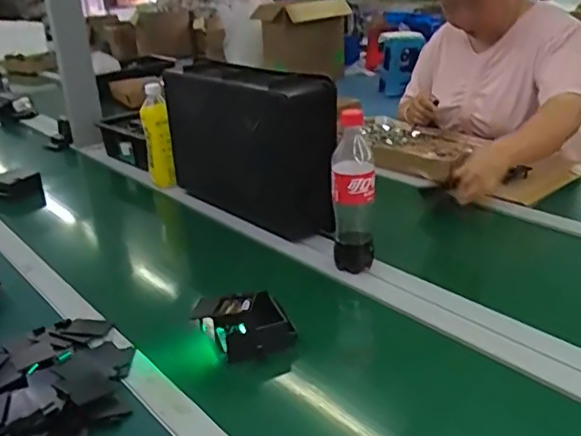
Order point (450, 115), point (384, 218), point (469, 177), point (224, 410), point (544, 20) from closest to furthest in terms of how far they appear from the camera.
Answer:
point (224, 410), point (469, 177), point (384, 218), point (544, 20), point (450, 115)

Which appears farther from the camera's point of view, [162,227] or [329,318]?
[162,227]

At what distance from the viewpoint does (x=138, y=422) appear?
2.068 ft

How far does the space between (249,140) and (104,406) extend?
1.783 ft

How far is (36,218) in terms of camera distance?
4.382 ft

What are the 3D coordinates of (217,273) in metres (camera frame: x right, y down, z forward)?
(-0.132, 0.099, 1.058)

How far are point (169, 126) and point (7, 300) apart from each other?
0.475m

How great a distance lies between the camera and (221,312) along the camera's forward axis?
74.6 centimetres

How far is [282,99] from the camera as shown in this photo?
93.8 cm

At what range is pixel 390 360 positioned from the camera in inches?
38.15

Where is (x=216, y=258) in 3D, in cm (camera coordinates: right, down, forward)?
(-13.5, 7.3, 107.2)

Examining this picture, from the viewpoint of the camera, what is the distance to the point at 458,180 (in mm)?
1071

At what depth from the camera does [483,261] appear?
1303 millimetres

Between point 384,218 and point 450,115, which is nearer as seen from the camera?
point 384,218

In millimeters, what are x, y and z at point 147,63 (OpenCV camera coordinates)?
(-598, -648, 2456)

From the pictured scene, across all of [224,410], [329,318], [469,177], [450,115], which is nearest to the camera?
[224,410]

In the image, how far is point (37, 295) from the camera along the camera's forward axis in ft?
3.034

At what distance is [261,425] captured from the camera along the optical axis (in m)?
0.749

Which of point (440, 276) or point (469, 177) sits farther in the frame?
point (440, 276)

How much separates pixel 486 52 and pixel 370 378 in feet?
2.927

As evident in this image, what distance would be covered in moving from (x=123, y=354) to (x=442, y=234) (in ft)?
2.461

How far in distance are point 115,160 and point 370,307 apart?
3.103 feet

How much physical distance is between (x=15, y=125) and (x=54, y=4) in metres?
0.816
